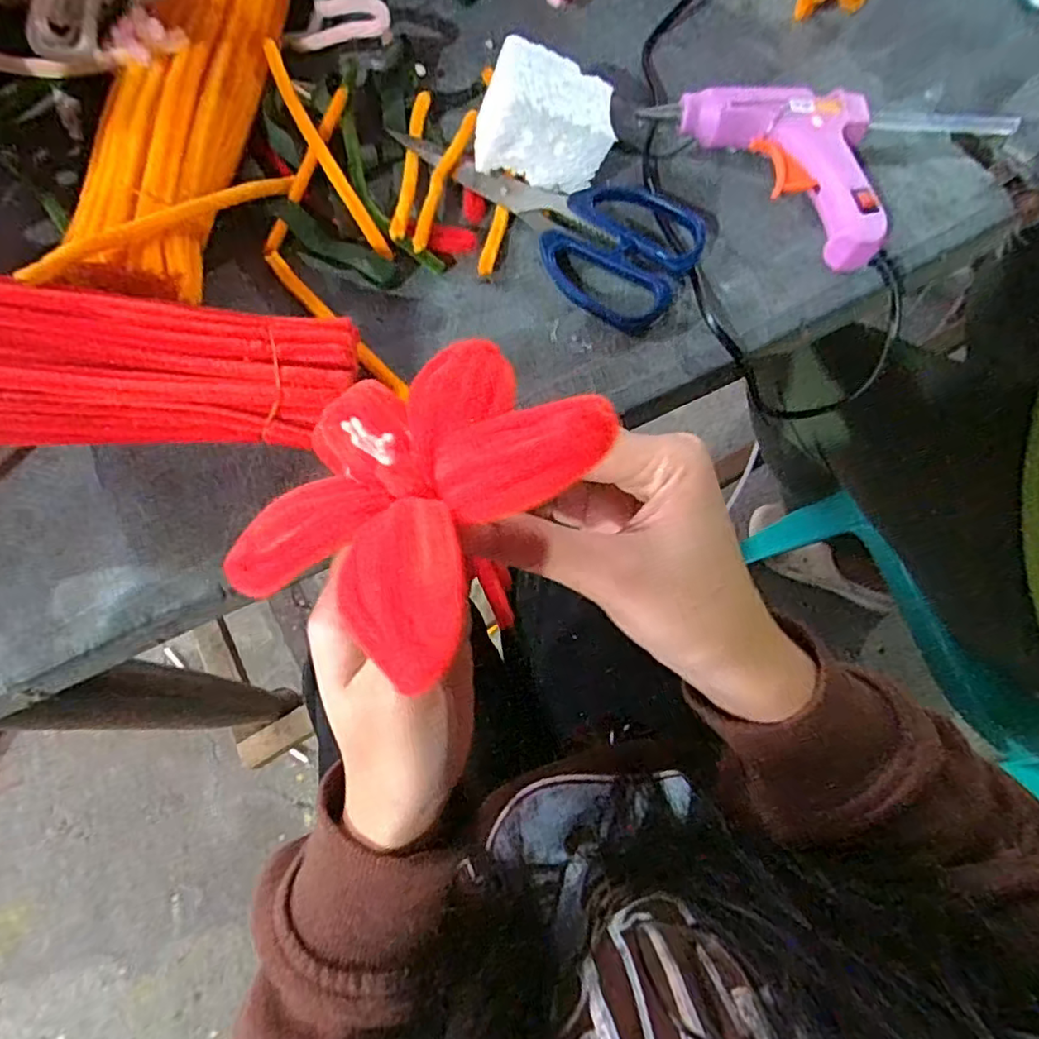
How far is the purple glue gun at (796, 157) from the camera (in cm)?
33.9
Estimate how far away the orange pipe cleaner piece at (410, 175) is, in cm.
33.8
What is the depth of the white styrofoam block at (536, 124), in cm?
31.8
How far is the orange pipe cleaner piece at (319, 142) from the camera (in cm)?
33.1
